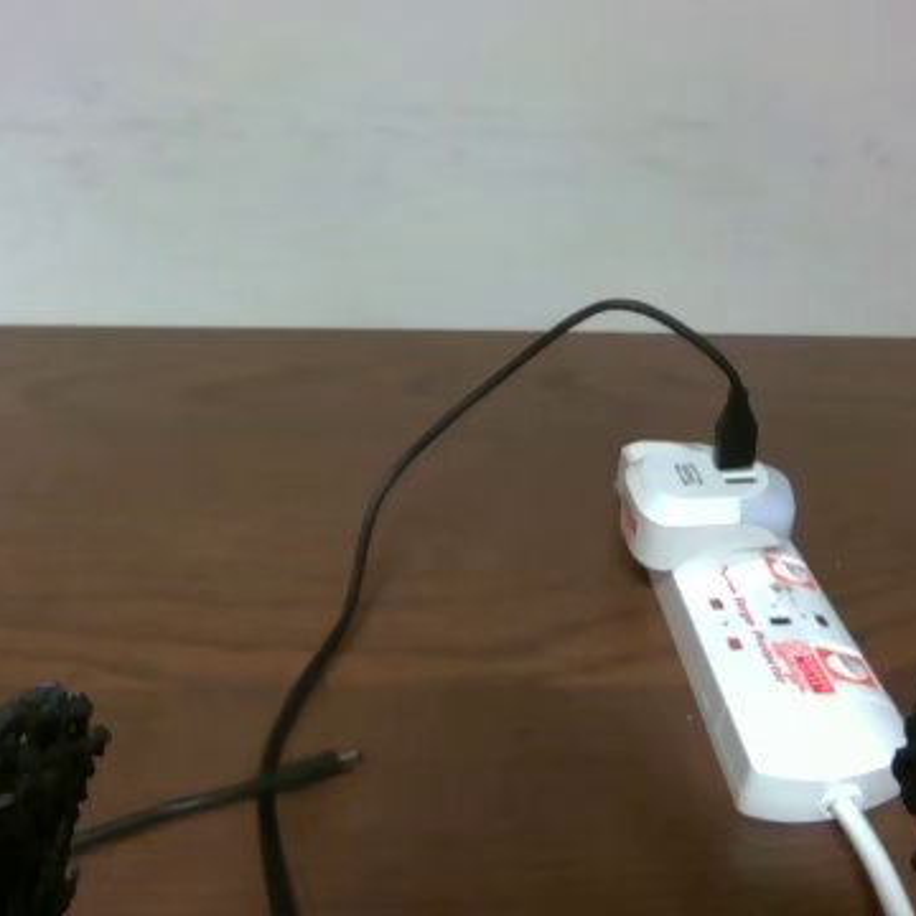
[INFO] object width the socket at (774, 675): 6.3 cm.
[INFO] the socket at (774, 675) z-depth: 29.6 cm.
